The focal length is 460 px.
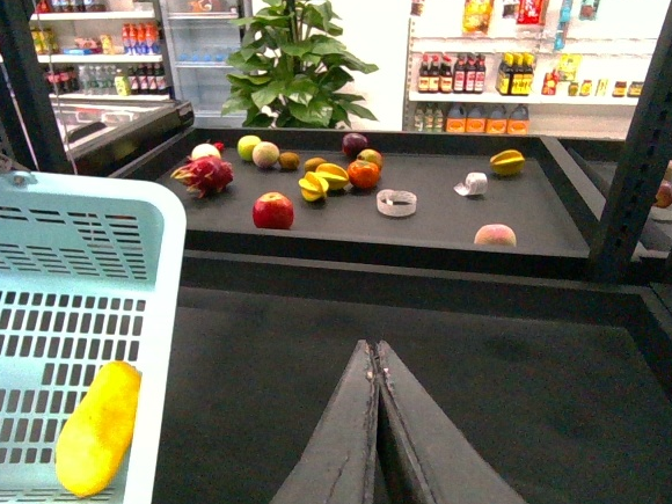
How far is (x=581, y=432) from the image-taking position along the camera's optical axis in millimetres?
599

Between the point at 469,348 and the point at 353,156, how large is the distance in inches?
35.45

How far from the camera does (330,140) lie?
155.7 cm

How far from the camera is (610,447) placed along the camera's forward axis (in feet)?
1.900

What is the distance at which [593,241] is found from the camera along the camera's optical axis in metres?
0.778

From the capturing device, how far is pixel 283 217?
3.432 ft

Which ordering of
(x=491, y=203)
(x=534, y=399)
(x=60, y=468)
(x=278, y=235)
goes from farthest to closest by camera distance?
(x=491, y=203), (x=278, y=235), (x=534, y=399), (x=60, y=468)

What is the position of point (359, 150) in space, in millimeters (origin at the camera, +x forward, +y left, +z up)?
(1470, -75, 325)

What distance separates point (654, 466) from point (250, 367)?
534mm

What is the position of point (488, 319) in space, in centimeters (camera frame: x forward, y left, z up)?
(79.0, -25.8, -11.4)

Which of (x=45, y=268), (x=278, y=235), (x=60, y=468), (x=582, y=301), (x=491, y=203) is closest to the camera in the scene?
(x=60, y=468)

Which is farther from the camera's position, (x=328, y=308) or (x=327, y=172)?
(x=327, y=172)

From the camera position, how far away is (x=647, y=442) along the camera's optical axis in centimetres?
58.4

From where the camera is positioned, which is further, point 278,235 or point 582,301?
point 278,235

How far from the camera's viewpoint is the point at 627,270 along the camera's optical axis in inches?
33.16

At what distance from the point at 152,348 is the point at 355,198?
3.078 feet

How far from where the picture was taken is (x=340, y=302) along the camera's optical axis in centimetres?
83.2

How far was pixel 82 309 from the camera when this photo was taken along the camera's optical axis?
20.17 inches

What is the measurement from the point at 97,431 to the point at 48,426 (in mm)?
125

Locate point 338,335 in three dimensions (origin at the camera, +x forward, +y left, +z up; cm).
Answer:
(76.0, -0.4, -13.7)

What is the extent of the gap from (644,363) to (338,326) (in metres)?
0.465

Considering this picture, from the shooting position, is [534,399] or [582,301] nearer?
[534,399]

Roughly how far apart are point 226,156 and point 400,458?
5.017ft
